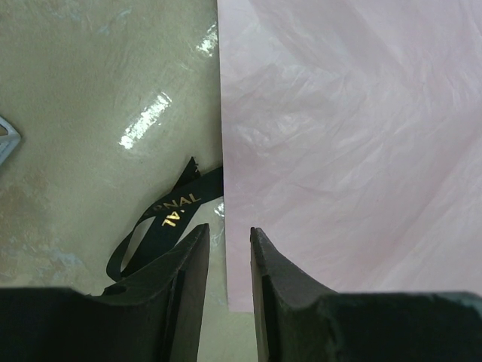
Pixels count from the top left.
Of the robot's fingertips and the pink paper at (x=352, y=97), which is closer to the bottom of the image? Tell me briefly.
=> The robot's fingertips are closer to the bottom edge than the pink paper at (x=352, y=97).
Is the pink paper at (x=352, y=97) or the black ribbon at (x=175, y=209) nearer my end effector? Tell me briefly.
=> the black ribbon
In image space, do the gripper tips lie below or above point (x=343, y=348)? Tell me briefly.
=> The gripper tips appear above point (x=343, y=348) in the camera image.
